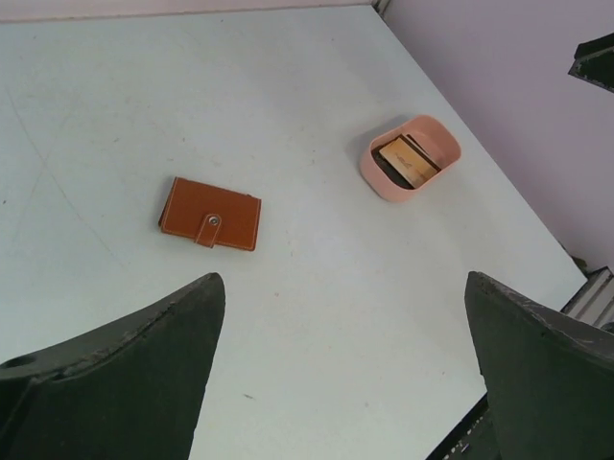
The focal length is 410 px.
Who's closer to the camera, pixel x=575, y=169 or pixel x=268, y=287? Answer in JSON. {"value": "pixel x=268, y=287"}
How far into the scene is pixel x=105, y=380, counting from the camera? Measure in inches. Answer in JSON. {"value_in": 3.2}
How far away from the viewer does pixel x=436, y=112 sit? Measure in inches. Answer in JSON. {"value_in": 30.2}
Is pixel x=554, y=393 farther from the camera than pixel x=508, y=327, or is it the other way around? Answer in JSON. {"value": "pixel x=508, y=327"}
Could you estimate how far pixel x=101, y=378 is from the camera? Measure in inches. Answer in JSON. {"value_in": 3.1}
Distance between pixel x=436, y=112 and pixel x=268, y=287 please
Measure in inches. Answer in JSON. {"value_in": 19.6}
Estimate how far pixel x=554, y=393 lies from pixel x=508, y=327 in the physical scene. Measure in inches. Answer in JSON. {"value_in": 1.0}
